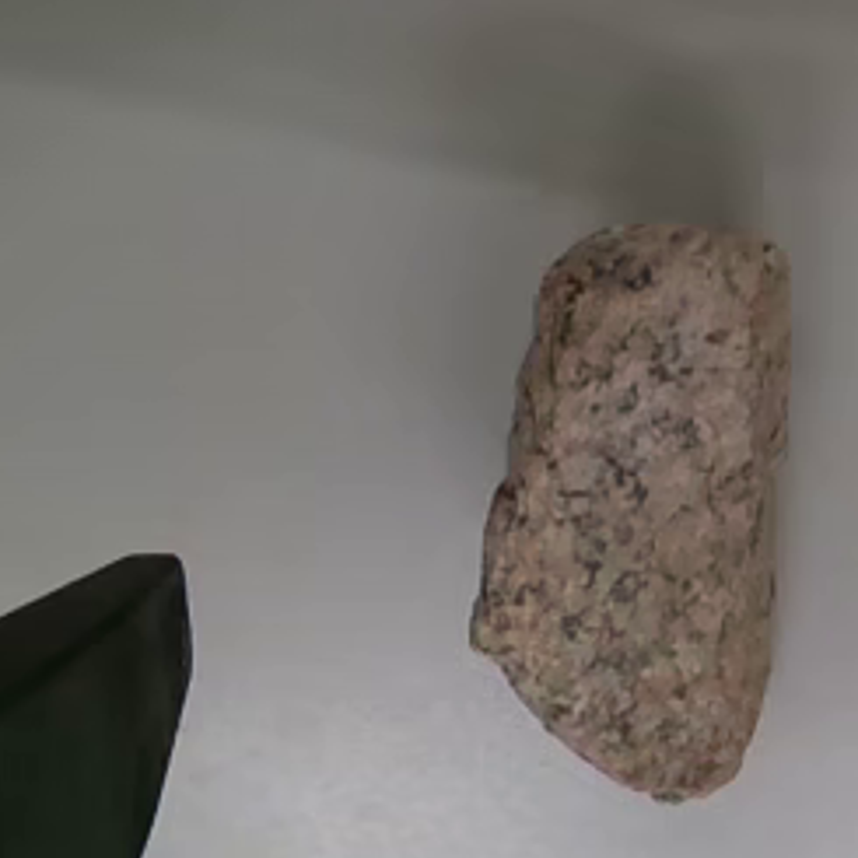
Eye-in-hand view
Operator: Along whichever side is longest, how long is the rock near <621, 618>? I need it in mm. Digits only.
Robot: 59
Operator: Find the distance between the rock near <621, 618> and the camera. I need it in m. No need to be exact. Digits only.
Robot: 0.14
